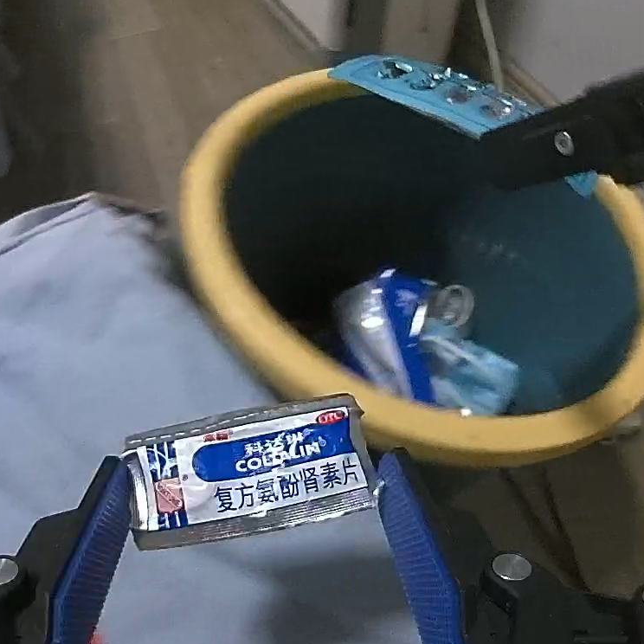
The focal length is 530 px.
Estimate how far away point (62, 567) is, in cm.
7.2
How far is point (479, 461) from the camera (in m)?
0.18
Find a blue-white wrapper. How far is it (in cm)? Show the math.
Position in the image: (231, 474)
Opposite edges: (238, 411), (258, 532)
Size in the image = sqrt((258 - 238)^2 + (532 - 411)^2) = 123 px
Real size ≈ 2.7 cm
Depth = focal length * real size / size in the image = 530 * 2.7 / 123 = 11.6 cm
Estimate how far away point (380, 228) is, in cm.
39.7
